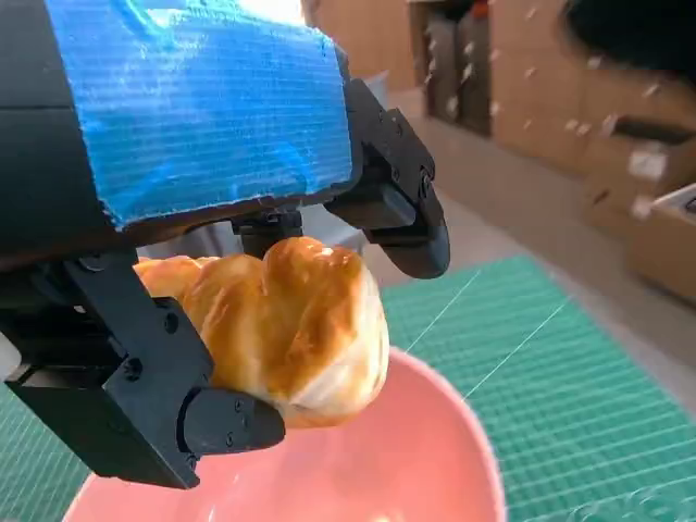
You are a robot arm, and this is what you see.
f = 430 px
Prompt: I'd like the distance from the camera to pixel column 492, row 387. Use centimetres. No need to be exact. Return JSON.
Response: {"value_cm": 33}

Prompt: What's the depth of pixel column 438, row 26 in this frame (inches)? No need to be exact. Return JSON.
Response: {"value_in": 112}

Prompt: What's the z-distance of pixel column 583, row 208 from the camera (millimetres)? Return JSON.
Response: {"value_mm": 1744}

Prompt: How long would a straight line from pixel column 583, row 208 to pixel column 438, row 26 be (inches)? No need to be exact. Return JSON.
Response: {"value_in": 71}

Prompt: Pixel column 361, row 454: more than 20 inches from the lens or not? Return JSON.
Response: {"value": false}

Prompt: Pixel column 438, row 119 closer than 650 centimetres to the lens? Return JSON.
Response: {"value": true}

